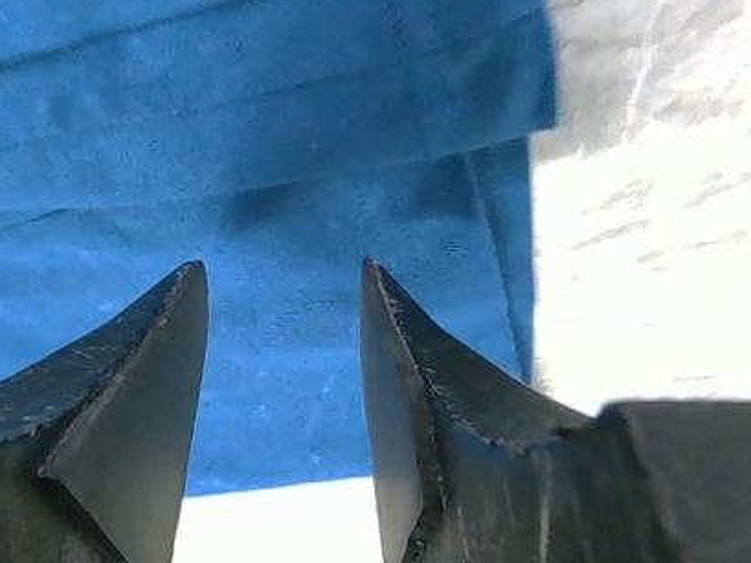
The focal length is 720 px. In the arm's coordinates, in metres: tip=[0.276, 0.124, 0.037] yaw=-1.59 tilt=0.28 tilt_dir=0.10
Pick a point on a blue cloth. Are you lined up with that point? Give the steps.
Blue cloth: at (215, 17)
Going straight down, the gripper lands at: (288, 218)
Error right in the picture ~ -0.014 m
Error up in the picture ~ 0.048 m
Picture right, in the arm's axes = (cos(yaw), sin(yaw)) = (cos(-1.59), sin(-1.59)) = (-0.019, -1.000)
Picture up, in the arm's axes = (-sin(yaw), cos(yaw)) = (1.000, -0.019)
Move = error right * picture right + error up * picture up = -0.014 * (-0.019, -1.000) + 0.048 * (1.000, -0.019) = (0.048, 0.013) m
New position = tip + move = (0.276, 0.124) + (0.048, 0.013) = (0.324, 0.137) m
Length of the move = sqrt(0.048**2 + 0.013**2) = 0.050 m
Lined up (within 0.02 m)? 0.050 >= 0.02, so no
